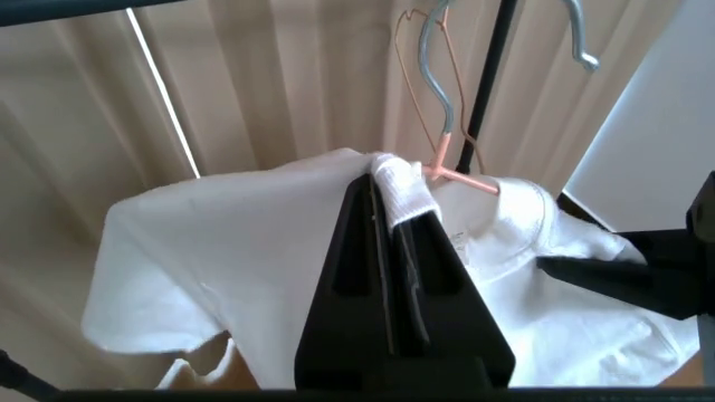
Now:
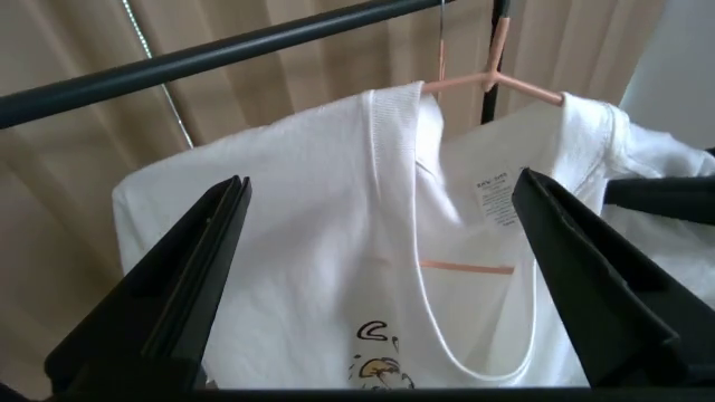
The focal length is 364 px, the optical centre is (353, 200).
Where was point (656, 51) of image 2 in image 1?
[662, 69]
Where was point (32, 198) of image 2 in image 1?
out of view
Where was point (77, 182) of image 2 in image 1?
[29, 117]
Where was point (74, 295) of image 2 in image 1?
[20, 236]
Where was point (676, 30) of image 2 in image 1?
[686, 50]
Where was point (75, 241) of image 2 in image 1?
[24, 180]
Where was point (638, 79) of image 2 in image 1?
[638, 94]
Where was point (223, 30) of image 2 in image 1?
out of view
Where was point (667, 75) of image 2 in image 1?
[667, 95]
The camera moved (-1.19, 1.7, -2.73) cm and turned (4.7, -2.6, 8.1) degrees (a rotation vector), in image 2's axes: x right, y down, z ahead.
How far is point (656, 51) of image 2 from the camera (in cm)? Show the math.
In image 1: (662, 69)
Lens distortion: small
Without the rotation = (662, 69) rotated by (-4.7, 2.6, -8.1) degrees = (661, 54)
Disparity in x = 661 - 656 = 5 px, too small to triangulate
Depth: about 90.5 cm
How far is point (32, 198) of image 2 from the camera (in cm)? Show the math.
In image 1: out of view, so can't triangulate
Depth: about 51.8 cm
